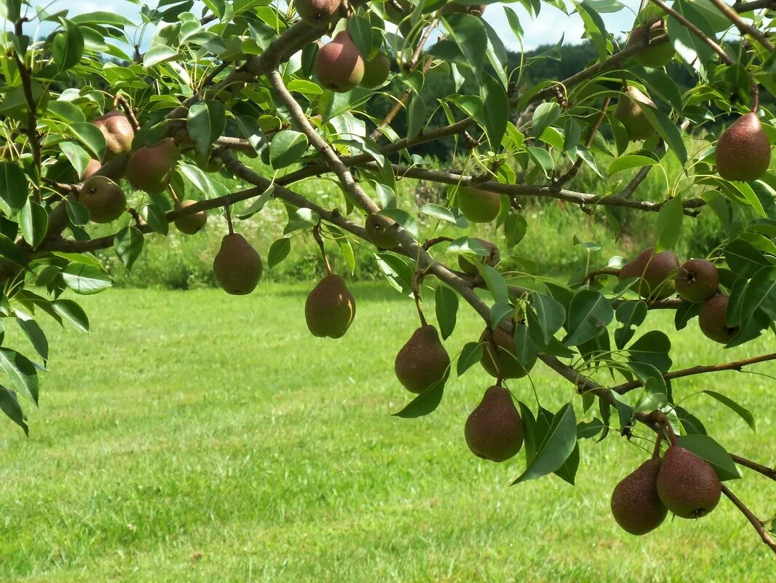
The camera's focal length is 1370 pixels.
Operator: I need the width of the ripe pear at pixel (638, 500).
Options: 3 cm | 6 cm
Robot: 6 cm
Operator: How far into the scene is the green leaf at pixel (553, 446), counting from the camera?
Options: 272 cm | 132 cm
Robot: 132 cm
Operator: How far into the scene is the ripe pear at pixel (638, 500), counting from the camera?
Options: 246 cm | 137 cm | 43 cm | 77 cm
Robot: 137 cm
